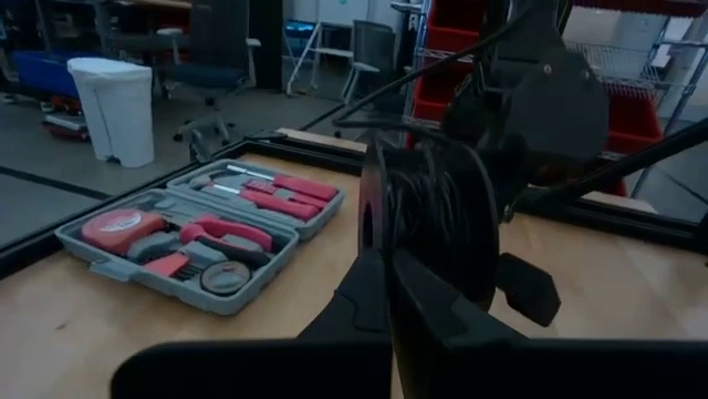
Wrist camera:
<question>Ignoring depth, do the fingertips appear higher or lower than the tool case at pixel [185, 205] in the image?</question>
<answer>The fingertips are lower in the image.</answer>
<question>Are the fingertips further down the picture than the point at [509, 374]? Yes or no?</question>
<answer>No.</answer>
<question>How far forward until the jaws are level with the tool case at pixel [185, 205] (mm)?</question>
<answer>Something like 283 millimetres.</answer>
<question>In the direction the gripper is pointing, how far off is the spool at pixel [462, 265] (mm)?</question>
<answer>13 millimetres from the fingertips.</answer>
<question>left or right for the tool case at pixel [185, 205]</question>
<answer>Should be left.</answer>
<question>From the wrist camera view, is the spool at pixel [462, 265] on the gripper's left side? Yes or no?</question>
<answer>No.</answer>
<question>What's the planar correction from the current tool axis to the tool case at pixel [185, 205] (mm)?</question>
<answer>The gripper should go 206 millimetres left and 87 millimetres down.</answer>
